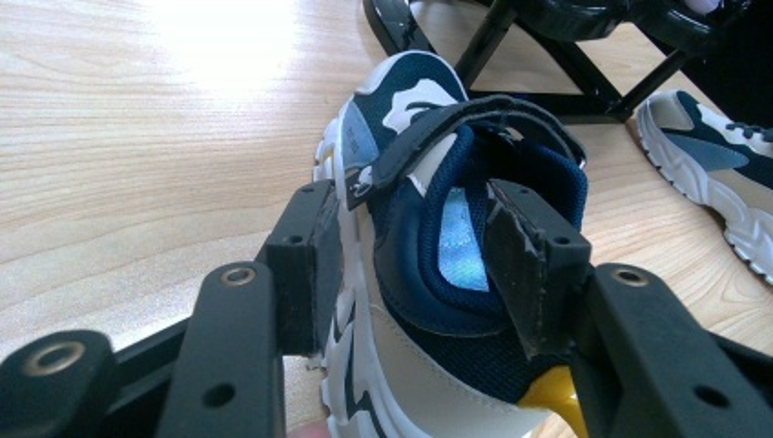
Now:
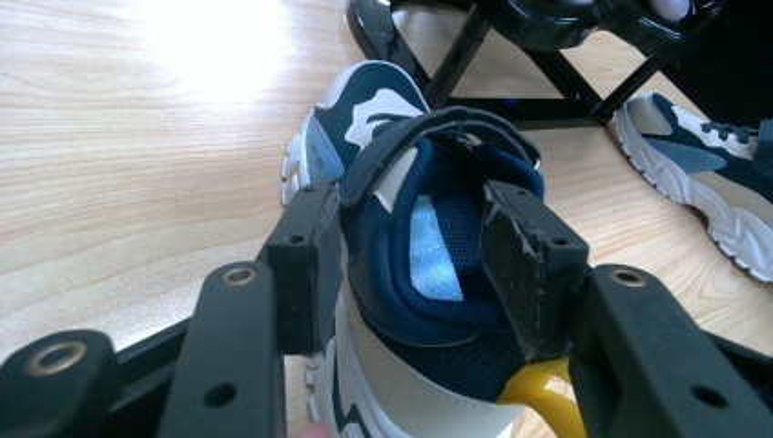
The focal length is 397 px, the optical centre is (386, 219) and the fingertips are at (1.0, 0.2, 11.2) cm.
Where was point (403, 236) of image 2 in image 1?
[435, 221]
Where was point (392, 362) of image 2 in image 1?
[411, 350]
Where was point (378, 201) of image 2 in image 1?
[412, 184]
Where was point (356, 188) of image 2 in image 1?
[390, 170]
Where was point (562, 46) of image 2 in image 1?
[588, 37]
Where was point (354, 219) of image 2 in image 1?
[384, 202]
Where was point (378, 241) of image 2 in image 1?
[408, 225]
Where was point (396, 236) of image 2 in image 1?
[427, 220]
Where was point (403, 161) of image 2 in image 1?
[441, 146]
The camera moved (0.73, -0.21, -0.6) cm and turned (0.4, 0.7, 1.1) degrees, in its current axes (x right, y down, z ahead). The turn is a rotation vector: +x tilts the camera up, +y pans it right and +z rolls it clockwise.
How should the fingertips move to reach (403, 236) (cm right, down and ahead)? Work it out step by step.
Same point in image 1: (435, 221)
Lens distortion: small
Without the rotation = (435, 221) rotated by (-0.4, -0.7, -1.1) degrees = (430, 223)
Parallax in x = 430 - 403 = 27 px
Pixels from centre = 430 - 386 = 44 px
Depth = (focal length * move right - pixels from centre * move ahead) / parallax = (397 * 0.73 - 44 * (-0.6)) / 27 = (289.81 - (-26.4)) / 27 = 316.21 / 27 = 11.7 cm
Right of the camera = (x - centre x) * depth / focal length = (403 - 386) * 11.7 / 397 = 0.5 cm
Down from the camera = (y - centre y) * depth / focal length = (236 - 219) * 11.7 / 397 = 0.5 cm
Offset = (right, down, depth) - fingertips = (0.5, 0.5, 11.7) - (1.0, 0.2, 11.2) = (-0.5, 0.3, 0.5) cm
Between the fingers? yes
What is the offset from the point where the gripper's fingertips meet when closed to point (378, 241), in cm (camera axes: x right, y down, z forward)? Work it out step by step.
Same point in image 1: (408, 225)
Lens distortion: small
Without the rotation = (408, 225) rotated by (-0.4, -0.7, -1.1) degrees = (403, 227)
Parallax in x = 403 - 378 = 25 px
Pixels from centre = 403 - 386 = 17 px
Depth = (focal length * move right - pixels from centre * move ahead) / parallax = (397 * 0.73 - 17 * (-0.6)) / 25 = (289.81 - (-10.2)) / 25 = 300.01 / 25 = 12.0 cm
Right of the camera = (x - centre x) * depth / focal length = (378 - 386) * 12.0 / 397 = -0.2 cm
Down from the camera = (y - centre y) * depth / focal length = (241 - 219) * 12.0 / 397 = 0.7 cm
Offset = (right, down, depth) - fingertips = (-0.2, 0.7, 12.0) - (1.0, 0.2, 11.2) = (-1.2, 0.5, 0.8) cm
Between the fingers? maybe
